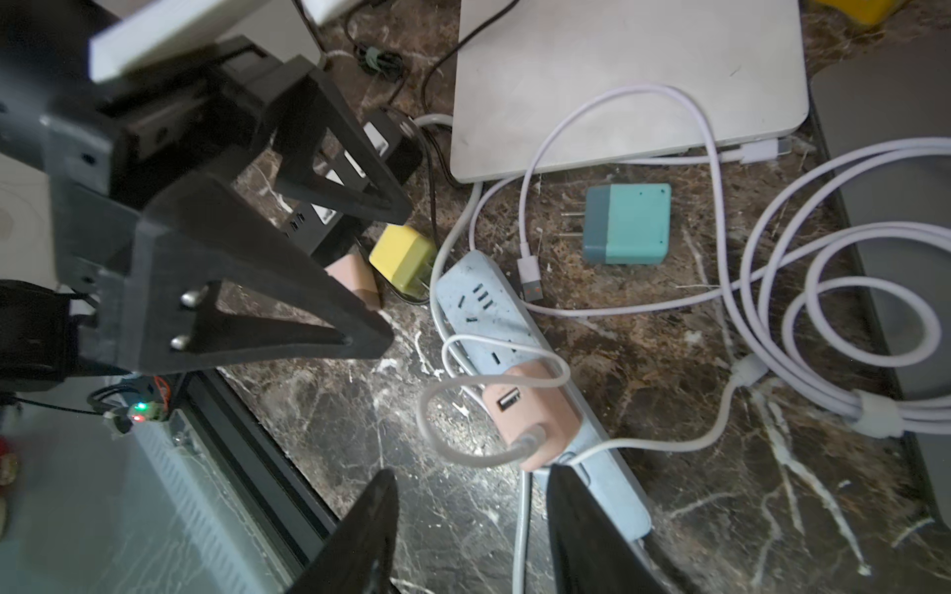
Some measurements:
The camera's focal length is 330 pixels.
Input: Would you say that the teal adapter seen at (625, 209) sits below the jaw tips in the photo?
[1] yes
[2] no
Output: 2
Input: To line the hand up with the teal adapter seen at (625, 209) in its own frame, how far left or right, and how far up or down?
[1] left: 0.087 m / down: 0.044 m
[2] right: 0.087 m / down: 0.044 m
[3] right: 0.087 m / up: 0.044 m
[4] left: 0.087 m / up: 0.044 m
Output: 3
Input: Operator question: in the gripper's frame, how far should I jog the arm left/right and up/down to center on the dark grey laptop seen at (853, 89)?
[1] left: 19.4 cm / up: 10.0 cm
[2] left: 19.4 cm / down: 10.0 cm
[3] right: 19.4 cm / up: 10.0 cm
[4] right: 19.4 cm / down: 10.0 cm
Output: 3
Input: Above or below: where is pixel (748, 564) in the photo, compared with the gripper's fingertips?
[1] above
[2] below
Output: 2
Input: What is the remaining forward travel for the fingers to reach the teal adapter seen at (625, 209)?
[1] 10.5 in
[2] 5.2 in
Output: 2
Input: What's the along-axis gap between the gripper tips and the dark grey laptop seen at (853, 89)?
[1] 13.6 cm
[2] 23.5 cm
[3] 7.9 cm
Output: 1
